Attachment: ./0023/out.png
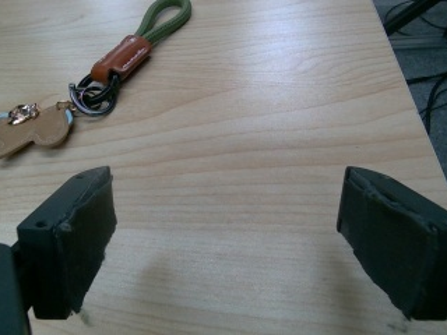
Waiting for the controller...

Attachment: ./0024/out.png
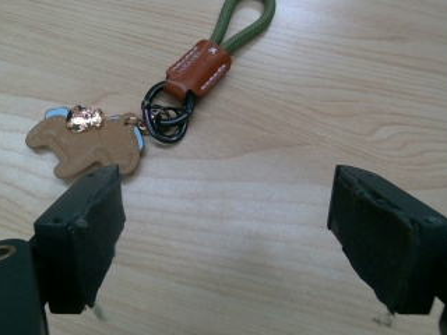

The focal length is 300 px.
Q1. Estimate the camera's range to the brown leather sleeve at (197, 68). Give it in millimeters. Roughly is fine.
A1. 161 mm

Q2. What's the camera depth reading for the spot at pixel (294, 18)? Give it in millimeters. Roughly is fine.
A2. 200 mm

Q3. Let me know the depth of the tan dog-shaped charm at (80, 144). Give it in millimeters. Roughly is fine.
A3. 146 mm

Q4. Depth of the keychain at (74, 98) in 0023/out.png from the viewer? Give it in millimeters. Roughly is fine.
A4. 159 mm

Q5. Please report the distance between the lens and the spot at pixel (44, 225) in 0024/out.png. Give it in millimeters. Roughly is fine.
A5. 62 mm

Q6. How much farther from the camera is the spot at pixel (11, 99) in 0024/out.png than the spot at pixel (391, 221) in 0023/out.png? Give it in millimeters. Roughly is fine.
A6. 81 mm

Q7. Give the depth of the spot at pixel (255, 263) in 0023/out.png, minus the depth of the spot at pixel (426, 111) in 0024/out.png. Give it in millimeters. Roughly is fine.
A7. -75 mm

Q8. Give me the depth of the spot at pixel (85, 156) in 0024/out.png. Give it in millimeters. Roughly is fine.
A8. 144 mm

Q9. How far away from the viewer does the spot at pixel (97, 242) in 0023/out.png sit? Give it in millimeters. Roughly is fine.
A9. 80 mm

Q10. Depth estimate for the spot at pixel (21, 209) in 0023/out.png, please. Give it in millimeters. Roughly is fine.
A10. 132 mm

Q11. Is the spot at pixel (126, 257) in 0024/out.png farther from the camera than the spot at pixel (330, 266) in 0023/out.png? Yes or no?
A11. yes

